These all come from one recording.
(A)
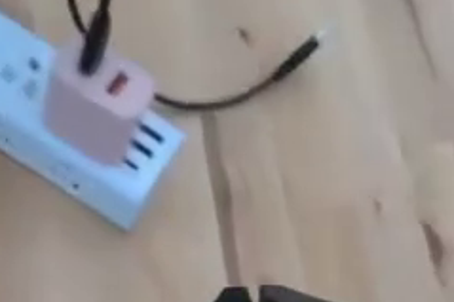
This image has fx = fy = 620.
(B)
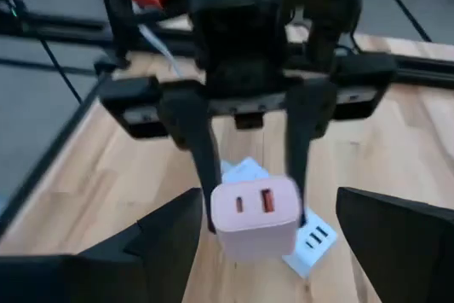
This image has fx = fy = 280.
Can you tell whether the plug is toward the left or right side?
Right.
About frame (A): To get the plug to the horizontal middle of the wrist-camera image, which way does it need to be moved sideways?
Right.
